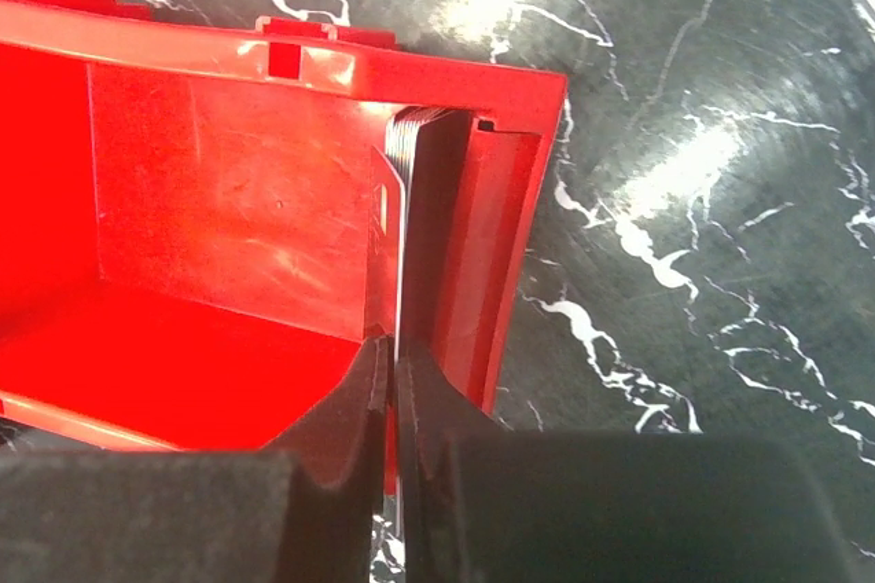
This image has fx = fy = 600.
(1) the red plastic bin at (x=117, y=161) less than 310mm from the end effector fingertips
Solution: yes
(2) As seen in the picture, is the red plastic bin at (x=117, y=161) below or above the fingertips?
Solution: above
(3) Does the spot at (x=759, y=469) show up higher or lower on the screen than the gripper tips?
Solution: lower
